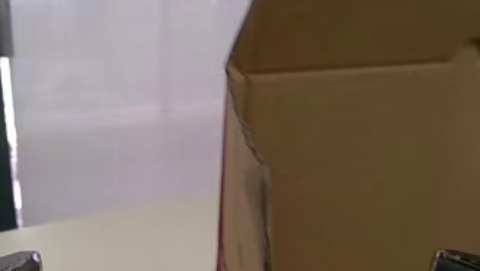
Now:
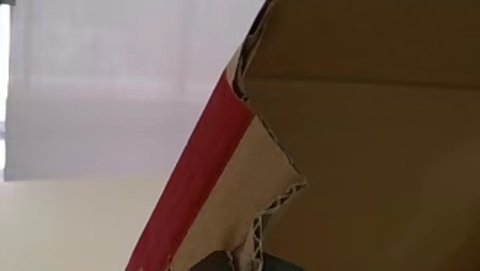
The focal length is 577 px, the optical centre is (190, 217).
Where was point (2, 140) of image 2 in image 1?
[16, 185]
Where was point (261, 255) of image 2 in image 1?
on the gripper
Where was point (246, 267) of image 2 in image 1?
on the gripper
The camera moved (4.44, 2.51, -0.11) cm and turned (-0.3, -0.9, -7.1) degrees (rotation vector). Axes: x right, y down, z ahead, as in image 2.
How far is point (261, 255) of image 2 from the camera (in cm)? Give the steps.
Same point in image 1: it moves with the camera, so can't triangulate
Depth ≈ 8.3 cm
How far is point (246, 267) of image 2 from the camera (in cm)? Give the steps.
Same point in image 1: it moves with the camera, so can't triangulate
Depth ≈ 8.2 cm
